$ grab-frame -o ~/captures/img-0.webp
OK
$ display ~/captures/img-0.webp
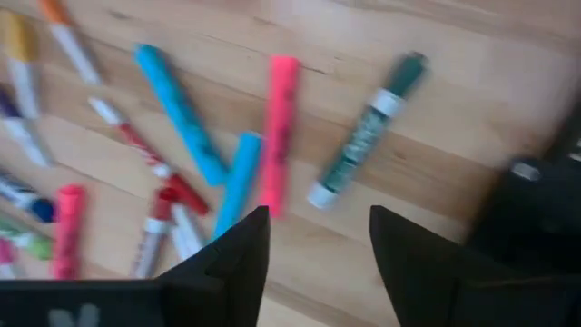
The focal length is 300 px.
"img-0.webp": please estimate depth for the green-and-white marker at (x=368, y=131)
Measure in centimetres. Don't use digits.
twenty centimetres
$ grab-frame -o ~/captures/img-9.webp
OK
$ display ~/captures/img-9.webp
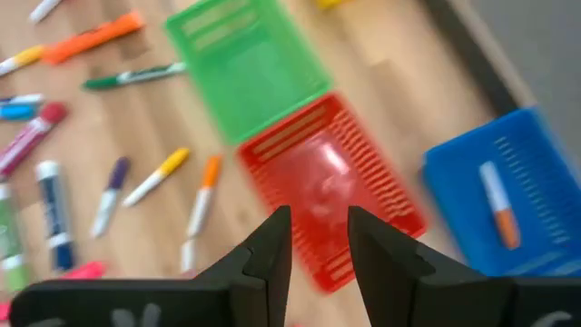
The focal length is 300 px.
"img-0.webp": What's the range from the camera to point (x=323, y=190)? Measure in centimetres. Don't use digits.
twenty-two centimetres
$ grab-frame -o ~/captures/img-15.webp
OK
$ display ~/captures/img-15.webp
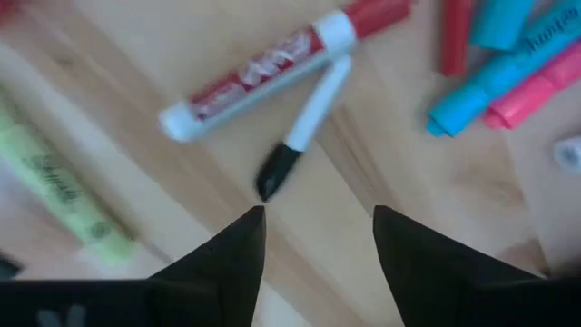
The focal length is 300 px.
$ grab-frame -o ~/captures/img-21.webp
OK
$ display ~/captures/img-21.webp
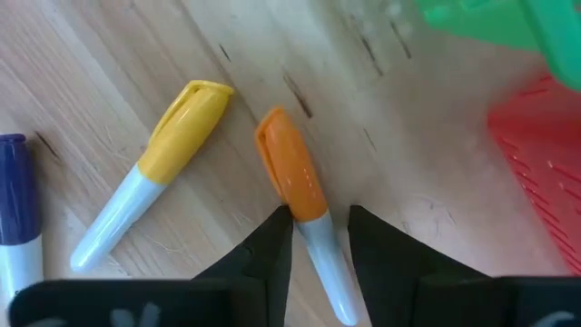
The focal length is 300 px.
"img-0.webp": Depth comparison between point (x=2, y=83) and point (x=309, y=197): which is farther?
point (x=2, y=83)
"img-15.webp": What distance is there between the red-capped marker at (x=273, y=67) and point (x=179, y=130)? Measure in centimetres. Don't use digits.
five centimetres
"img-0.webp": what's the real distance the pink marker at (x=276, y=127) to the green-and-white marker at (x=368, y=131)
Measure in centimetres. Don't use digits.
seven centimetres
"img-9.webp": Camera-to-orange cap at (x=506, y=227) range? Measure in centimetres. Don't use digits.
twenty-nine centimetres
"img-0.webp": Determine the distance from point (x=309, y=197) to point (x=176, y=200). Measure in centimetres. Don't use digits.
twelve centimetres
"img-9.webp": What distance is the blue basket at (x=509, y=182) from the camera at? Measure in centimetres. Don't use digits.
thirty-one centimetres
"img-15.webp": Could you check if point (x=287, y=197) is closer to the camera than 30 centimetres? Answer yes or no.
yes
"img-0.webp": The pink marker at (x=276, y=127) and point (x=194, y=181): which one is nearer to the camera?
the pink marker at (x=276, y=127)
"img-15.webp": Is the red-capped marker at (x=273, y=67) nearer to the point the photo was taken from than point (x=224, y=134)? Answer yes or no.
yes
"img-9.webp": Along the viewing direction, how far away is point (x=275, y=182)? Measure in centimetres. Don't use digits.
thirty-two centimetres
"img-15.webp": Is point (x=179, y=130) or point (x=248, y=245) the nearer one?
point (x=248, y=245)
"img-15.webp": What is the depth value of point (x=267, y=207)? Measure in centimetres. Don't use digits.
eighteen centimetres
